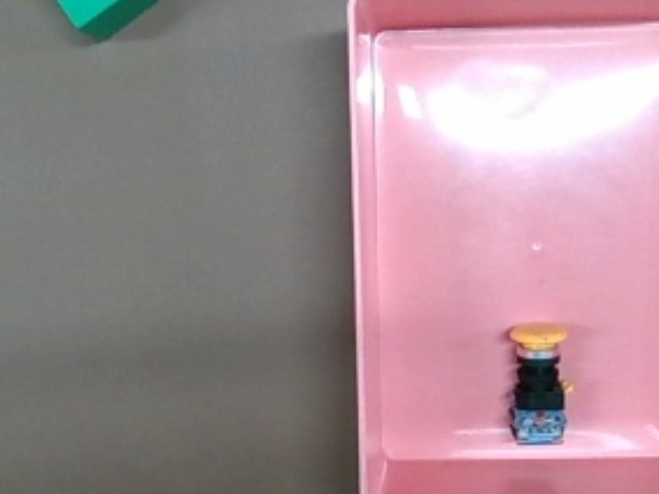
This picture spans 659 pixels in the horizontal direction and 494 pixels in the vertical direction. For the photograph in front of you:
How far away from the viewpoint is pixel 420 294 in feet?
2.083

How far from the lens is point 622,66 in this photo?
0.611m

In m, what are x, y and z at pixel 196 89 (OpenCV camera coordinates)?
(-0.090, -0.106, 0.637)

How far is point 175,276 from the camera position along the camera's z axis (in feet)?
2.127

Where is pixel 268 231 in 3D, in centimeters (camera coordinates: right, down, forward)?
(-4.2, -0.9, 64.0)

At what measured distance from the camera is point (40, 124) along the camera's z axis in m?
0.649

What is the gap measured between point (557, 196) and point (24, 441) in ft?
1.400

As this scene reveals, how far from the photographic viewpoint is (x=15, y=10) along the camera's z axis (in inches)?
25.37

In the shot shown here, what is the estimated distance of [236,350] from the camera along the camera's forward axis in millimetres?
648

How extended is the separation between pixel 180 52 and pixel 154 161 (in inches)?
2.98

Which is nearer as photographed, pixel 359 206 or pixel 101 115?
pixel 359 206

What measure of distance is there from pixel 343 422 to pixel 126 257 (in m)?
0.195

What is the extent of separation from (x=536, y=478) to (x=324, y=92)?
300 millimetres

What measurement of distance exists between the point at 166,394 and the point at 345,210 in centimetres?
18.7

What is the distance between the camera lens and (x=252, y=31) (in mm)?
631

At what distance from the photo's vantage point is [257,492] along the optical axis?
2.149ft

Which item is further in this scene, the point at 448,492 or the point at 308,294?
the point at 308,294

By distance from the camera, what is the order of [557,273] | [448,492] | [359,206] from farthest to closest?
[557,273], [448,492], [359,206]

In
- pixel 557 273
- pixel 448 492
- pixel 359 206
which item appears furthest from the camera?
pixel 557 273

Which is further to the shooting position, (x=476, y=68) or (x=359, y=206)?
(x=476, y=68)

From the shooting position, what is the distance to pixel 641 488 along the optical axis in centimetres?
57.6

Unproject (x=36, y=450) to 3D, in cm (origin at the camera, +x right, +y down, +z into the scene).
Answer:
(-22.0, 15.3, 66.7)

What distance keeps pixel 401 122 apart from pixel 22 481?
1.266ft
